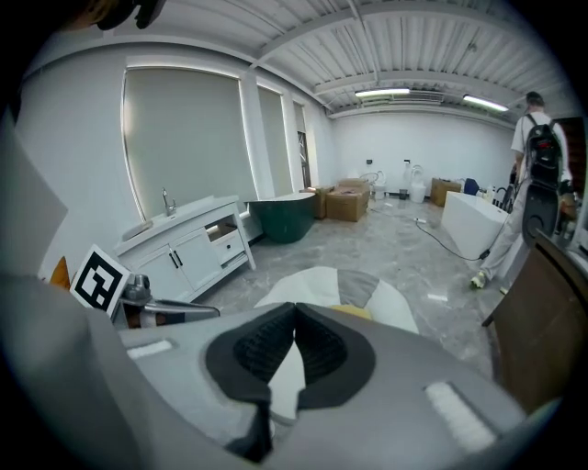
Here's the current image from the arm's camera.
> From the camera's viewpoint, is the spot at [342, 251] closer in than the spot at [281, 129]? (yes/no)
Yes
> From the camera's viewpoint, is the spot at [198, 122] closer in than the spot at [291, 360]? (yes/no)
No
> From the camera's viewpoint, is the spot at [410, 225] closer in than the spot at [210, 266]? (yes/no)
No
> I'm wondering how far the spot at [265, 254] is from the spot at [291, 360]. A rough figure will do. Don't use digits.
Four feet
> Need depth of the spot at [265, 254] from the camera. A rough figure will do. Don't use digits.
Five feet
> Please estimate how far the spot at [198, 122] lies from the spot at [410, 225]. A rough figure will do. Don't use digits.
Ten feet
